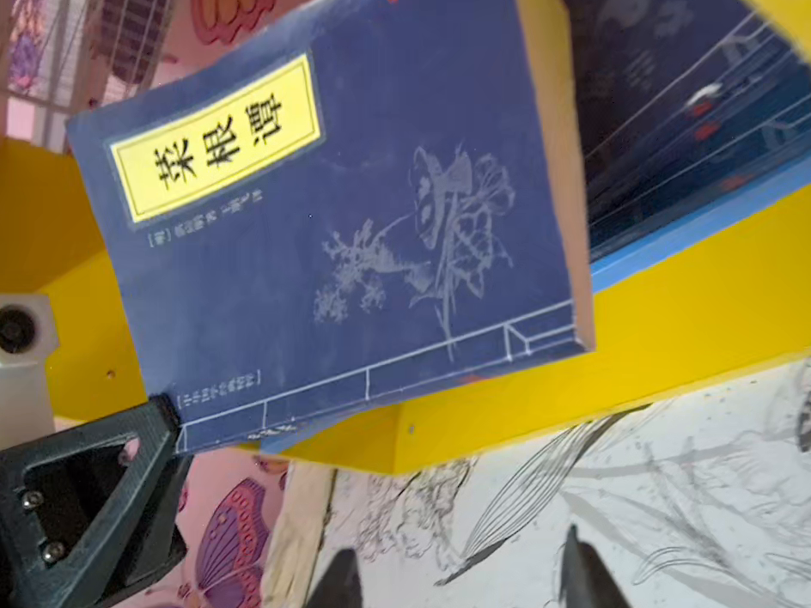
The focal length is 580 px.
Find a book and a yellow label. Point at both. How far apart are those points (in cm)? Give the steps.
Book: pixel (339, 203), depth ≈ 19.2 cm
Yellow label: pixel (225, 142), depth ≈ 21.3 cm
Gap across the image ≈ 5.1 cm
Depth gap = 21.3 - 19.2 = 2.1 cm
Distance = √(gap across the image² + depth gap²) = √(5.1² + 2.1²) = 5.5 cm
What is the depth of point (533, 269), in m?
0.158
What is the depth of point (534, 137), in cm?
16.4
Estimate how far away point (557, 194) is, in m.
0.162
